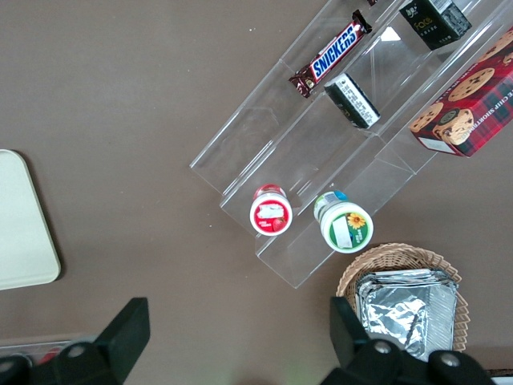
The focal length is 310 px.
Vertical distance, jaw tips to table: 41 cm.
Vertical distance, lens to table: 55 cm.
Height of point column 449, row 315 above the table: 8 cm.
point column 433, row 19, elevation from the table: 14 cm.
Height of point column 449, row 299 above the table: 8 cm.
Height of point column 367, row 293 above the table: 9 cm.
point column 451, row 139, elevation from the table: 23 cm.
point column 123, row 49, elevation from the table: 0 cm.
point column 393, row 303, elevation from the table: 9 cm.
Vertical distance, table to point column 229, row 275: 0 cm.
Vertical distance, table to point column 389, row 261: 3 cm.
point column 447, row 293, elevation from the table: 8 cm.
